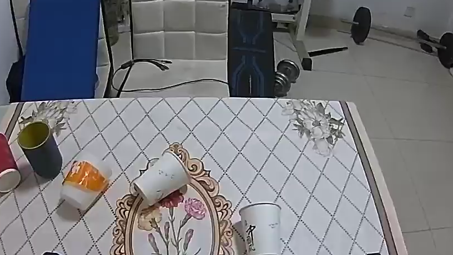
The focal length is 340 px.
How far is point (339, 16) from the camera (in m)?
2.399
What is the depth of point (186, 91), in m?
1.264
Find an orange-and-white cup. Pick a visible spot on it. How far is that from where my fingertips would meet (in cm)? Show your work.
Where the fingertips would meet: pixel (213, 251), depth ≈ 12.9 cm
Orange-and-white cup: pixel (86, 179), depth ≈ 56.8 cm
Forward = object depth - fingertip depth = 56.8 - 12.9 = 43.9 cm
Right of the fingertips ≈ -21.6 cm
Down from the fingertips ≈ 0.3 cm
Straight-line distance = √(forward² + right² + down²) = √(43.9² + (-21.6)² + 0.3²) = 48.9 cm
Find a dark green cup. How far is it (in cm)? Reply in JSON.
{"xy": [36, 139], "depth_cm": 60.4}
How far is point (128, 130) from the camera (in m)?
0.730
